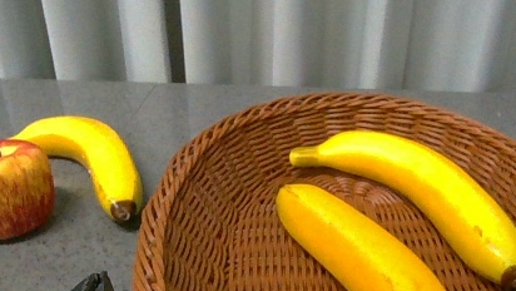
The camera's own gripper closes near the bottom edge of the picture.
(1) In a straight line, how far is the small apple from the fingertips? No need to be exact.
Solution: 30 centimetres in a straight line.
(2) Where's the yellow banana near <466, 215> relative to the claw, left or right?
Solution: For the yellow banana near <466, 215>, it's right.
(3) Robot, how far forward along the gripper's pointing direction is the yellow banana near <466, 215> from your fingertips? No need to be exact.
Solution: Close to 18 centimetres.
